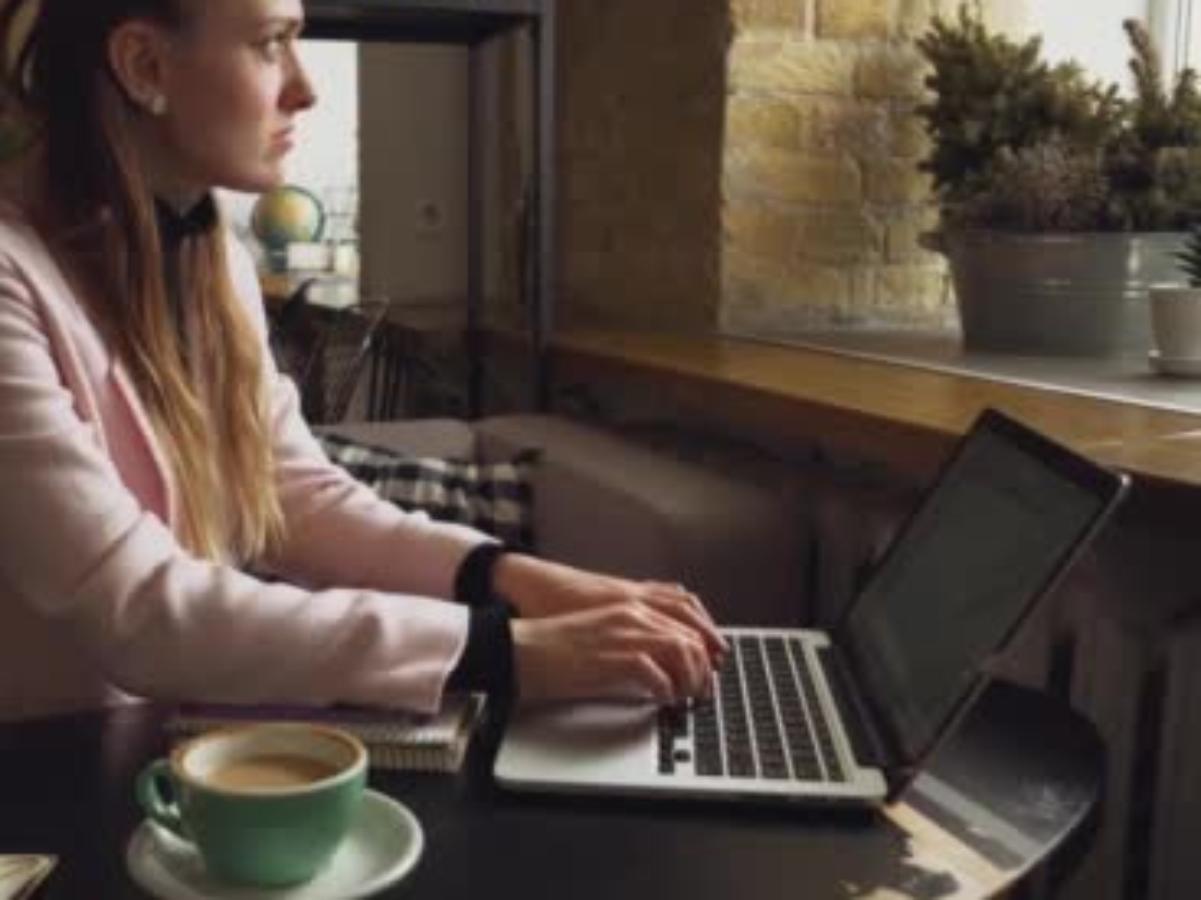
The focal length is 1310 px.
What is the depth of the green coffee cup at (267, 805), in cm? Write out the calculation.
Edges: (137, 790), (366, 790)
Real size ≈ 10.8 cm
Size in the image = 366 - 137 = 229 px
Depth = focal length · real size / size in the image = 1310 · 10.8 / 229 = 61.8 cm
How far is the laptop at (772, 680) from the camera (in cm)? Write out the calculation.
Edges: (525, 792), (1068, 449)
Real size ≈ 39.6 cm
Size in the image = √((1068 - 525)² + (792 - 449)²) = 642 px
Depth = focal length · real size / size in the image = 1310 · 39.6 / 642 = 80.8 cm
